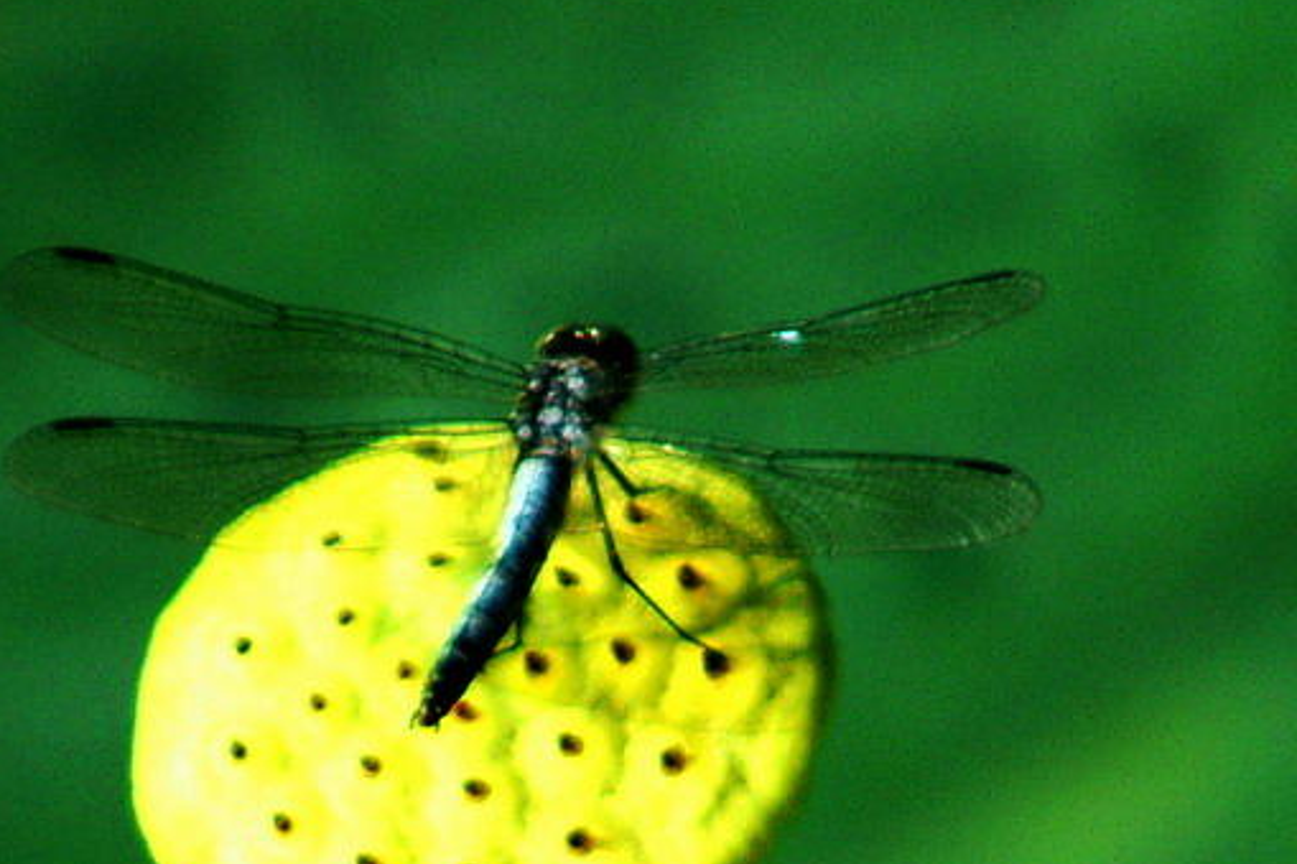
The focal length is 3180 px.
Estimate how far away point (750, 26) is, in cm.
25.3
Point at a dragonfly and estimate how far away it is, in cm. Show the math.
Pixel: (503, 401)
Endpoints: (29, 432), (1038, 493)
Size in pixels = √((1038 − 29)² + (493 − 432)²) = 1011 px
Real size ≈ 7.2 cm
Distance from the camera = focal length × real size / size in pixels = 3180 × 7.2 / 1011 = 22.6 cm
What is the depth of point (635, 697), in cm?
16.1
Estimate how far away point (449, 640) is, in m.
0.16
